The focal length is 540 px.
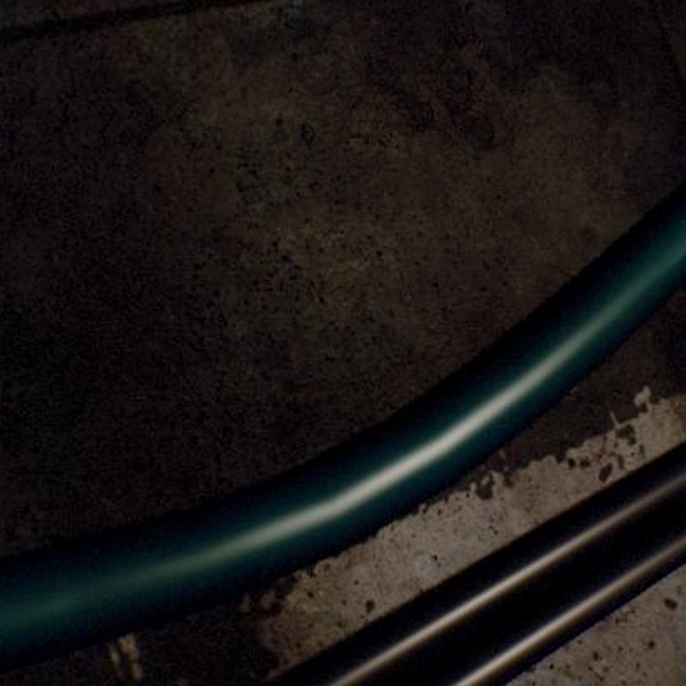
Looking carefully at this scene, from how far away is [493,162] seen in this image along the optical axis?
1032mm

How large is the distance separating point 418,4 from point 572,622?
45.1 inches

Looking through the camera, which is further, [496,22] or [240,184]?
[496,22]

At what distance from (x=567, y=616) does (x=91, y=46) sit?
3.93ft

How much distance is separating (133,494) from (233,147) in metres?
0.58

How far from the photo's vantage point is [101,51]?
896 mm

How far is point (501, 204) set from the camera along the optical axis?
1032 mm

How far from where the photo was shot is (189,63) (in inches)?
36.4

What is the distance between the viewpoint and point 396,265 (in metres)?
0.99

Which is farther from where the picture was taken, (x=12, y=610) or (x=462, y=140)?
(x=462, y=140)

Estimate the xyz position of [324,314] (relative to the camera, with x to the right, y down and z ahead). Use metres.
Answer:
(-0.03, -0.05, 0.96)

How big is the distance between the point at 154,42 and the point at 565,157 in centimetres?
80

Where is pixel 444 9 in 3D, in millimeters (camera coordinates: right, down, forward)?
(202, -663, 1012)

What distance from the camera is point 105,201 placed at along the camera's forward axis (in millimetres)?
904

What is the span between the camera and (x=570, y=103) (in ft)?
3.51

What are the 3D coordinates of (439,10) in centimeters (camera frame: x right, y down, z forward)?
(19, -66, 101)

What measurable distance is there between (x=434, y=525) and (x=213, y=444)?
1.32 ft

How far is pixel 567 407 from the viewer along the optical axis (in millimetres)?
1019

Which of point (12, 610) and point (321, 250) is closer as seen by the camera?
point (12, 610)

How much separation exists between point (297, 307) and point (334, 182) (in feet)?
0.78

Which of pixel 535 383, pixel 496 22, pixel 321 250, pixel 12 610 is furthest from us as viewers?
pixel 496 22

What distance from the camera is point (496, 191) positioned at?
1032 mm

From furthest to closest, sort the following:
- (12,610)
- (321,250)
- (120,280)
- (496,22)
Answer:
(496,22), (321,250), (120,280), (12,610)
